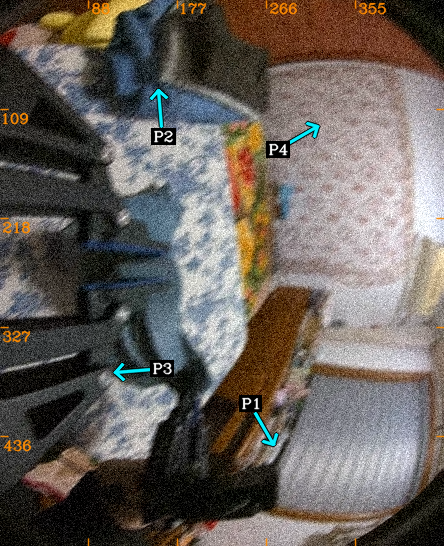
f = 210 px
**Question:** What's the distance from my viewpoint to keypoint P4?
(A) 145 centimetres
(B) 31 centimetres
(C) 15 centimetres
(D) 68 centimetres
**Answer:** (A) 145 centimetres

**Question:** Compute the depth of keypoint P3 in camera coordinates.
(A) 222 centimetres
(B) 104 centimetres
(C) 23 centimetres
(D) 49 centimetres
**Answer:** (C) 23 centimetres

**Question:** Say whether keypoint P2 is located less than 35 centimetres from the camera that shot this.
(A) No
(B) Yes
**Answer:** (B) Yes

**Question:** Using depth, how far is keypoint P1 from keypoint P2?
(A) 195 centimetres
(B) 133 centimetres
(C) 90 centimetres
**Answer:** (A) 195 centimetres

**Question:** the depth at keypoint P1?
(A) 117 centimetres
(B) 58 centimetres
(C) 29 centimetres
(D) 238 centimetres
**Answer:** (A) 117 centimetres

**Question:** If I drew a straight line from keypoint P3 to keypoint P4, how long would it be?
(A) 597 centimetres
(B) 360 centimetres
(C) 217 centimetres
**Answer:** (C) 217 centimetres

